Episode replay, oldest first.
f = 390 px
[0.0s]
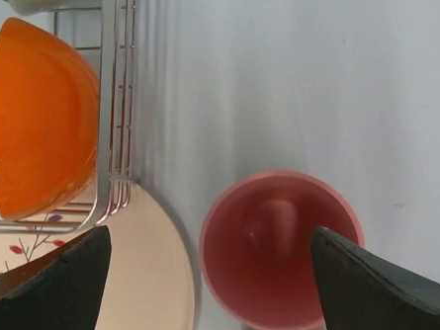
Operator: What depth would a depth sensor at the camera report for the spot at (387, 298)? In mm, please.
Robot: 82 mm.
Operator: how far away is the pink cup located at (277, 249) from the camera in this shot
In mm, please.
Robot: 280 mm.
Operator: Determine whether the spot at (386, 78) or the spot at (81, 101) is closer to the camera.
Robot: The spot at (81, 101).
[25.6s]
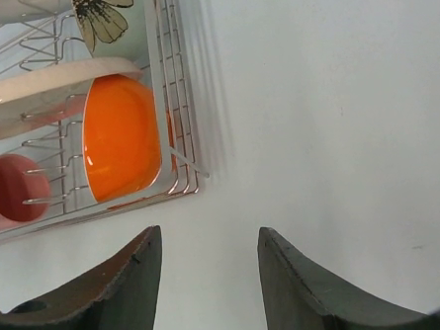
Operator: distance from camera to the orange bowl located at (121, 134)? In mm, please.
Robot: 281 mm.
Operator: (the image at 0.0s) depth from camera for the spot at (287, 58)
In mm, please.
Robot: 293 mm.
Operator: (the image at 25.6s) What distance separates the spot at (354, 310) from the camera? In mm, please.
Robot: 69 mm.
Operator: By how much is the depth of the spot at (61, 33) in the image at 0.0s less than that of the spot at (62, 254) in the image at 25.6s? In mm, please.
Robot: 122 mm.
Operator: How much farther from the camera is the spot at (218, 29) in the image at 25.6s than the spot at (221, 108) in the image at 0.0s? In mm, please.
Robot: 109 mm.
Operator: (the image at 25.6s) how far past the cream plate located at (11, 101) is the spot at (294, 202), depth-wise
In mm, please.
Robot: 88 mm.
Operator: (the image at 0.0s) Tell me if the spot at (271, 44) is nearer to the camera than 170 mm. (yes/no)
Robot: No.
